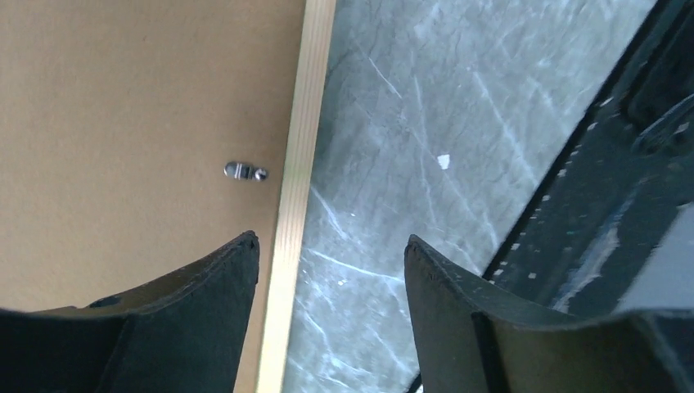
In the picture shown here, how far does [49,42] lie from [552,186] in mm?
306

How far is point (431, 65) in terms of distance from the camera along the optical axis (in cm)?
21.5

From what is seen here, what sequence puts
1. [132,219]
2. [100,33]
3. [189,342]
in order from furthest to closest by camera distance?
1. [132,219]
2. [100,33]
3. [189,342]

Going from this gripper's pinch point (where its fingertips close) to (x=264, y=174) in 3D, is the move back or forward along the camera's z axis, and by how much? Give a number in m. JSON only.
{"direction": "forward", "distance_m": 0.049}

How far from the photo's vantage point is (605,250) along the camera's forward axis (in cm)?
26.7

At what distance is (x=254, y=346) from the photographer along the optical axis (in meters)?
0.22

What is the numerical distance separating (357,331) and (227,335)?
0.15 metres

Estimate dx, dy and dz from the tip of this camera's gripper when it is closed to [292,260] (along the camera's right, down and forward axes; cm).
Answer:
(-2.5, 1.8, 5.5)

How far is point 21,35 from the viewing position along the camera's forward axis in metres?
0.16

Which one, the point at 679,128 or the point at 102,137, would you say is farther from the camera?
the point at 679,128

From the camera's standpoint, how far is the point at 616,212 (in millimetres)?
263

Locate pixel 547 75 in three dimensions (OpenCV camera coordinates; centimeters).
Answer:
(13.3, -8.1, 23.2)

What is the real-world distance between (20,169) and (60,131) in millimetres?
27

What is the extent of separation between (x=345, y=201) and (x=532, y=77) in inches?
5.78

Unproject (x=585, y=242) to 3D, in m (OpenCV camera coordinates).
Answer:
(0.180, 0.033, 0.263)

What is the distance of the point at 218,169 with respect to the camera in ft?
0.63

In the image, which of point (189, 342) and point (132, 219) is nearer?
point (189, 342)

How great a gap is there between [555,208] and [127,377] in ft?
0.89

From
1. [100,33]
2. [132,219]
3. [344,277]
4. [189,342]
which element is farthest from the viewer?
[344,277]

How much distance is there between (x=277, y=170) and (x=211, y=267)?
0.10 m

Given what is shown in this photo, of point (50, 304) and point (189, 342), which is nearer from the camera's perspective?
point (189, 342)

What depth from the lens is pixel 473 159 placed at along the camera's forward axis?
234mm

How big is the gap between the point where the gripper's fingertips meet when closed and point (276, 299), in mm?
80

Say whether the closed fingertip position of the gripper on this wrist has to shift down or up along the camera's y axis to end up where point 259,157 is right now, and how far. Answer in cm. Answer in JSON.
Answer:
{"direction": "up", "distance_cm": 4.0}

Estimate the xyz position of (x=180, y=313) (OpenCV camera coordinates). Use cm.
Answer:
(-3.7, 2.6, 7.9)

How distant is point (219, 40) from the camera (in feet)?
0.59

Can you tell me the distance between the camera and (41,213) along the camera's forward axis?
17.9cm
